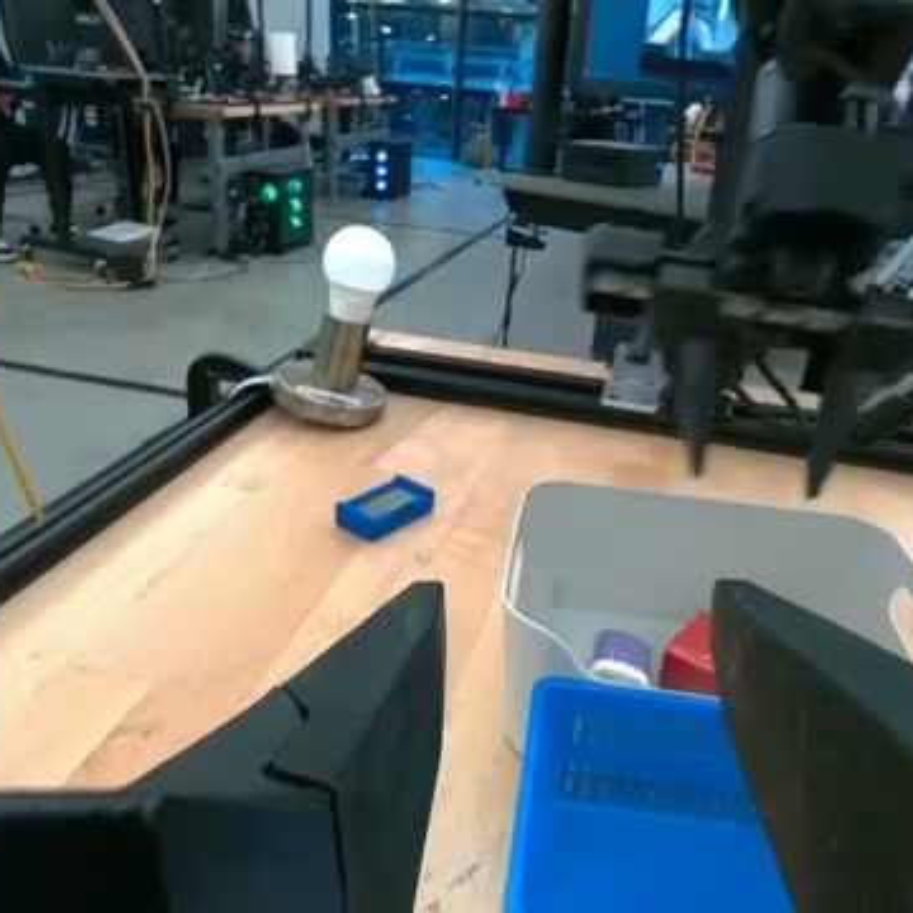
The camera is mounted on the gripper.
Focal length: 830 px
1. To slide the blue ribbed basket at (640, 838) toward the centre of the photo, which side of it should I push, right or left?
Right.
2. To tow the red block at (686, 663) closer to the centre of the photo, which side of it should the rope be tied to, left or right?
Left.
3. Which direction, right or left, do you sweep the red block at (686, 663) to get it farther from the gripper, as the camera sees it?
Right.
